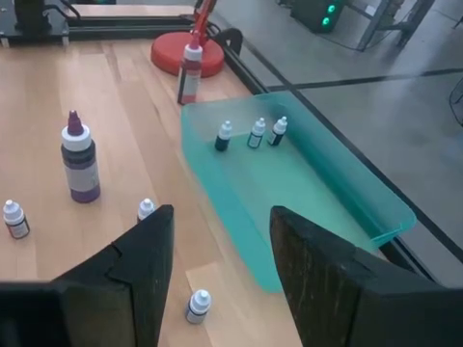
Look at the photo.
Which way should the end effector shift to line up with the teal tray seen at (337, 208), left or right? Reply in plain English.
I'd say right.
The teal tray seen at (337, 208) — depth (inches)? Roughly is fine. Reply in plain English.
Somewhere near 16 inches.
